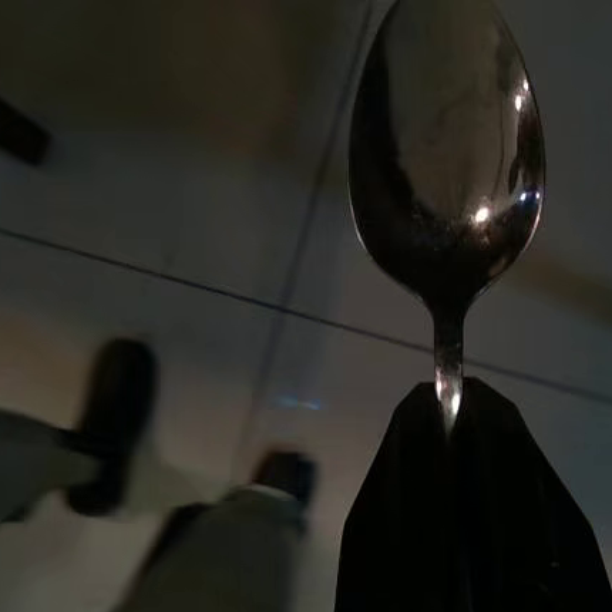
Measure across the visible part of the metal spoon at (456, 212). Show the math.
True span ≈ 3.7 cm
Endpoints: (352, 212), (540, 212)
Span in pixels = 540 - 352 = 188 px
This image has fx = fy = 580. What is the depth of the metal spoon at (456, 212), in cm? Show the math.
Distance = focal length * true span / span in pixels = 580 * 3.7 / 188 = 11.4 cm
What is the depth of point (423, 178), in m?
0.108
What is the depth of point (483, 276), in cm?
10.9
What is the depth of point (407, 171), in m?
0.108
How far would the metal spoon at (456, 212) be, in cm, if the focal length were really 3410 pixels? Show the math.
Distance = focal length * true span / span in pixels = 3410 * 3.7 / 188 = 67.1 cm
